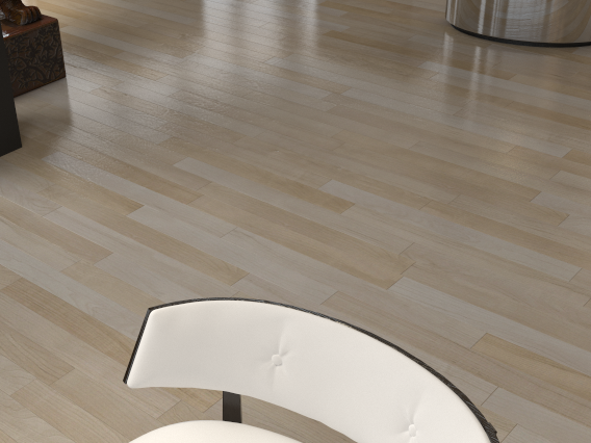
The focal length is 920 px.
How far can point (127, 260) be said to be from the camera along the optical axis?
3156 mm

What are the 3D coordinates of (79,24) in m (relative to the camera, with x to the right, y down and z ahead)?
(-1.26, -1.15, 5.30)

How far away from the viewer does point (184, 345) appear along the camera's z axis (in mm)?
1799

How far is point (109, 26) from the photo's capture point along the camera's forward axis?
526 cm

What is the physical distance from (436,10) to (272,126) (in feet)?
5.85

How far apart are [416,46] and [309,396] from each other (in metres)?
3.43

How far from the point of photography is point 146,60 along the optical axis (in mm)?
4785

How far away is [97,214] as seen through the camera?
342 centimetres

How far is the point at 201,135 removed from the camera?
158 inches

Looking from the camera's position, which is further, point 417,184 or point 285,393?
point 417,184

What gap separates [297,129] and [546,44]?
160 centimetres

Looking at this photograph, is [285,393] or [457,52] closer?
[285,393]

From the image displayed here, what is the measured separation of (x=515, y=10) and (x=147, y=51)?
75.4 inches

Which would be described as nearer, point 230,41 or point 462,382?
point 462,382

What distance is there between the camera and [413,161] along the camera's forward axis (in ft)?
12.4

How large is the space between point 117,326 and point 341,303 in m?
0.72

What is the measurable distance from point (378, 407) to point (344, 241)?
1.60m

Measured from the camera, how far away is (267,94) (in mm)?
4394

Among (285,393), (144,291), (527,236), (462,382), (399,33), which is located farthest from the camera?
(399,33)

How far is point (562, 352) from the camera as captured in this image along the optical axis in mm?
2751

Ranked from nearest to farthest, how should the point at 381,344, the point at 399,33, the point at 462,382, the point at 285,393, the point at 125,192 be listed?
the point at 381,344 < the point at 285,393 < the point at 462,382 < the point at 125,192 < the point at 399,33

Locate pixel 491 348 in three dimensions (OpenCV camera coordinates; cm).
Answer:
(57, 38, 276)

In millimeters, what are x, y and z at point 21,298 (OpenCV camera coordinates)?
(-903, 255, 2957)
